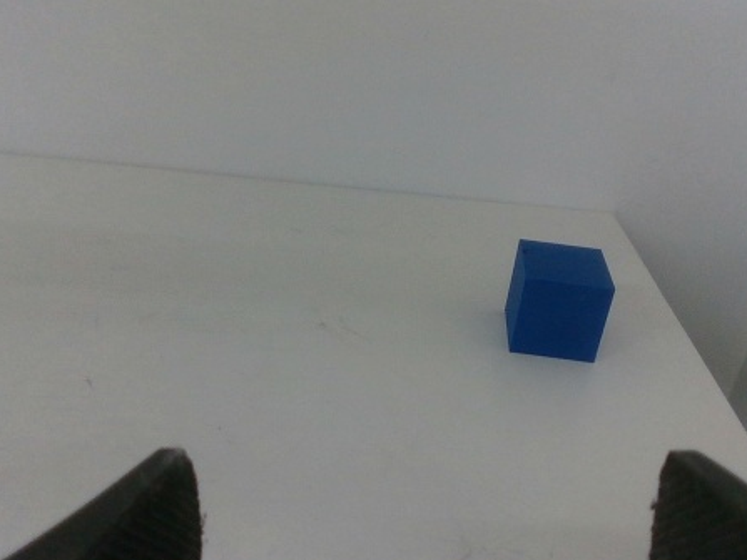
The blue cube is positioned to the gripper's right.
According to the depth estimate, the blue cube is 43.1 centimetres from the camera.
